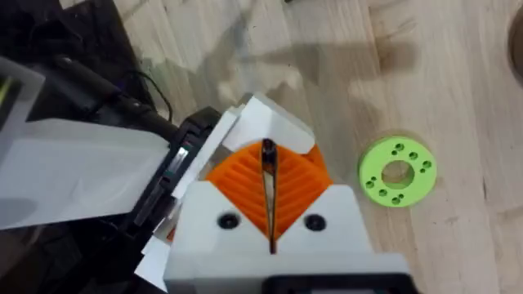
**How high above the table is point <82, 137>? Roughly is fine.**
roughly 243 millimetres

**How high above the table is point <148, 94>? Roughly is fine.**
roughly 0 millimetres

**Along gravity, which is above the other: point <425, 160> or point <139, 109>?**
point <139, 109>

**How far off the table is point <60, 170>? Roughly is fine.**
roughly 252 millimetres

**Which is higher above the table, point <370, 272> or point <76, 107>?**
point <370, 272>

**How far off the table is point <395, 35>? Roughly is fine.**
roughly 0 millimetres

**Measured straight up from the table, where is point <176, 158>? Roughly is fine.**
roughly 198 millimetres

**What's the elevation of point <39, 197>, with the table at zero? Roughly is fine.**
roughly 257 millimetres

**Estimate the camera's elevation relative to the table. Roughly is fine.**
roughly 372 millimetres

